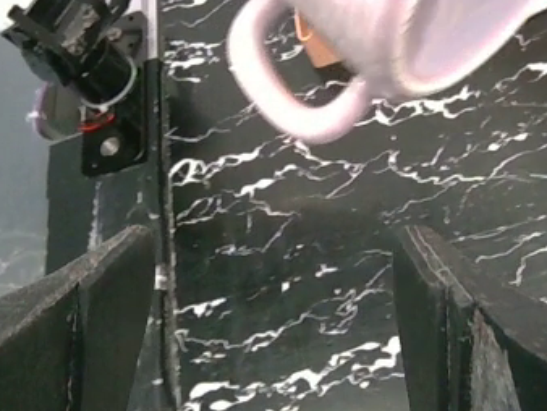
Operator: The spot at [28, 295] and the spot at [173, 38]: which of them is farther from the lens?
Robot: Given the spot at [28, 295] and the spot at [173, 38], the farther one from the lens is the spot at [173, 38].
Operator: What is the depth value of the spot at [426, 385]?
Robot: The distance between the lens and the spot at [426, 385] is 12.0 centimeters.
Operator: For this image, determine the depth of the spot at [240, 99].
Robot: From where the picture was taken, the spot at [240, 99] is about 60.4 centimeters away.
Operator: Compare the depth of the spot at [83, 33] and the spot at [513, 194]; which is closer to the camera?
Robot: Comparing the spot at [83, 33] with the spot at [513, 194], the nearer to the camera is the spot at [513, 194].
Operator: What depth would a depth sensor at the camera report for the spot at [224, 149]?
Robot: The estimated depth of the spot at [224, 149] from the camera is 58.6 centimeters.
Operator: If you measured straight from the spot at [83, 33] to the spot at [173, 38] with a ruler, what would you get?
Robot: The distance of the spot at [83, 33] from the spot at [173, 38] is about 13.5 centimeters.
